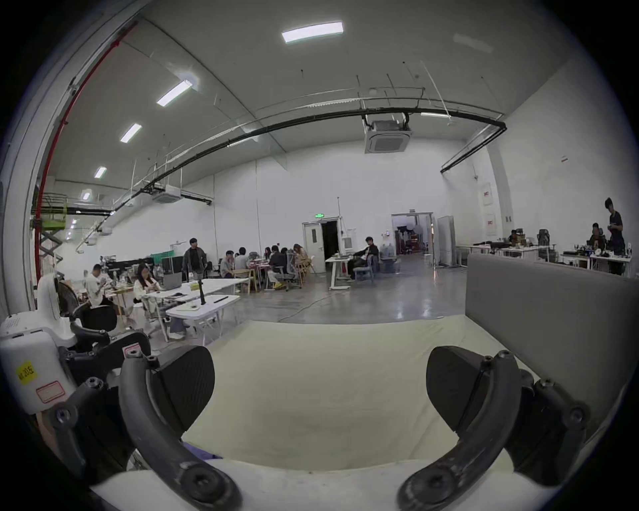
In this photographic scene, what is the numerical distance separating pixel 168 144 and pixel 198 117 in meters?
1.851

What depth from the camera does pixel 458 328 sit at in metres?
1.042

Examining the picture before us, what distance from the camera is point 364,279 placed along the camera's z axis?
5.542 meters

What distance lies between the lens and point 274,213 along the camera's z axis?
7682 mm

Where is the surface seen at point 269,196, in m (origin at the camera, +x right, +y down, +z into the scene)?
(-2.129, -2.533, 7.671)

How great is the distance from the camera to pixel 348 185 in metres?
7.055

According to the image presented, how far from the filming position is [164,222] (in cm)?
835.9

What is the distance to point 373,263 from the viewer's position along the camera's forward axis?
519.9 centimetres

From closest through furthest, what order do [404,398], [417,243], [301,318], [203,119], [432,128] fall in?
[404,398]
[301,318]
[203,119]
[432,128]
[417,243]

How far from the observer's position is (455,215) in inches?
247.57

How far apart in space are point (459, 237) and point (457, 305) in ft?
17.167

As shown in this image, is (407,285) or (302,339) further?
(407,285)

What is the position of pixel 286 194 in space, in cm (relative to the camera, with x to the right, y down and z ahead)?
(-136.3, -255.8, 753.0)

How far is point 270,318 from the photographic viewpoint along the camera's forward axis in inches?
121.55

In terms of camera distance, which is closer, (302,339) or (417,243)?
(302,339)

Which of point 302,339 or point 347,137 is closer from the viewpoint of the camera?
point 302,339

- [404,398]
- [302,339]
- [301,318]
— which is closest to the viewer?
[404,398]

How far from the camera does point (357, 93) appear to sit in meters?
3.907

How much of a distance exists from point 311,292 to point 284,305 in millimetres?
1063

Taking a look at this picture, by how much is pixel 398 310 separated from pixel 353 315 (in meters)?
0.765

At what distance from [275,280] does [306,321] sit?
8.130ft

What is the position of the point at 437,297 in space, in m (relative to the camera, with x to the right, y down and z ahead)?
(2.306, 0.820, 3.184)

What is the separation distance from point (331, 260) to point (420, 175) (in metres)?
5.270
